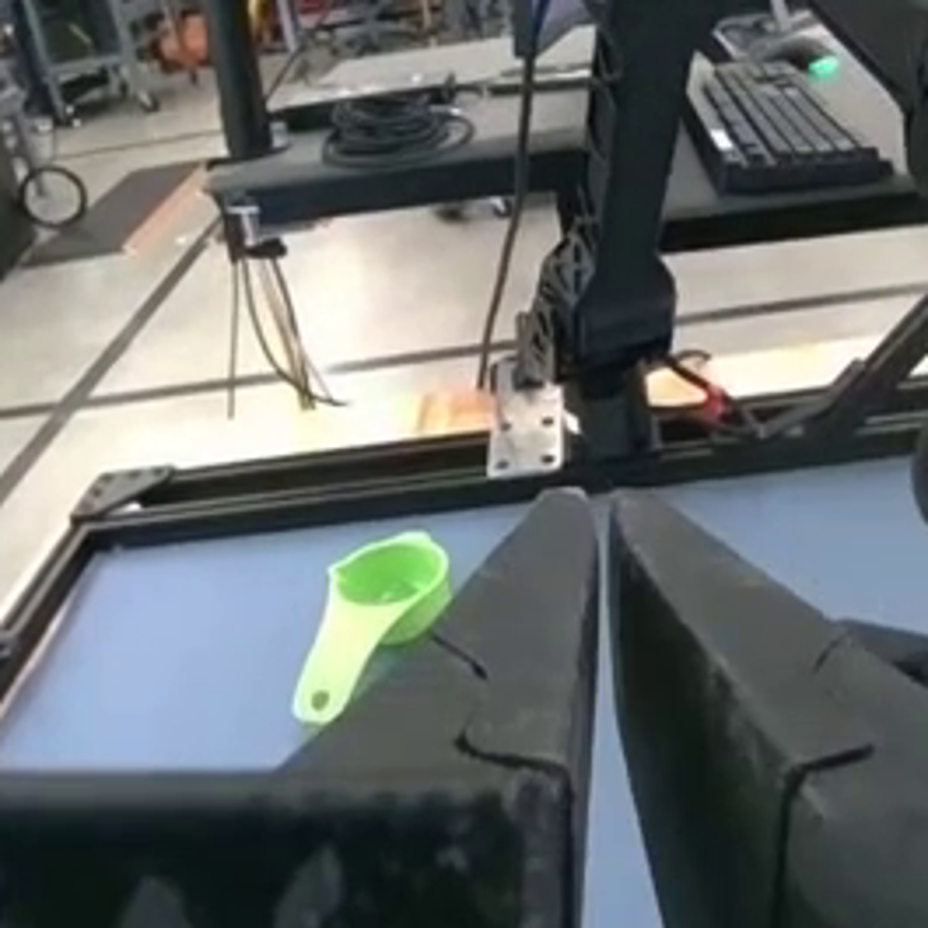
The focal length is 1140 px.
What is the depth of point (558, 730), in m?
0.061
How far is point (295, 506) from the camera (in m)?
0.768
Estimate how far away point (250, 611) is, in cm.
68.7
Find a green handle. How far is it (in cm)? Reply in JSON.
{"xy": [351, 632], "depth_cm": 60.5}
